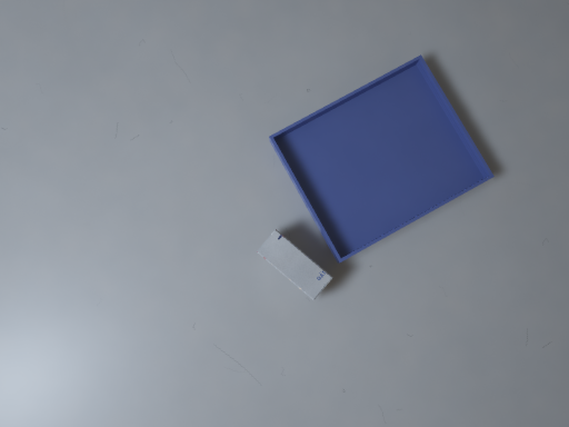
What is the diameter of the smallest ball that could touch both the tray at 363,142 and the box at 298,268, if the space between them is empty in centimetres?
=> 1.2
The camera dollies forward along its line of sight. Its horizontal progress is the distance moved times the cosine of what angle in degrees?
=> 84
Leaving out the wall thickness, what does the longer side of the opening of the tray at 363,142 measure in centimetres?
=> 12.2
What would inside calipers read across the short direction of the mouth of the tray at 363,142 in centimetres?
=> 9.9
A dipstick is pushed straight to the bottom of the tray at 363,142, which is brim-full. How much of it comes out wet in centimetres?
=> 1.2
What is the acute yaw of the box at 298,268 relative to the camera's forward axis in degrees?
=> 51
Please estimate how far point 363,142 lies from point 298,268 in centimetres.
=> 10.8
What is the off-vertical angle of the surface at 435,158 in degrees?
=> 90
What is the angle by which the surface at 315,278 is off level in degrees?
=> 0
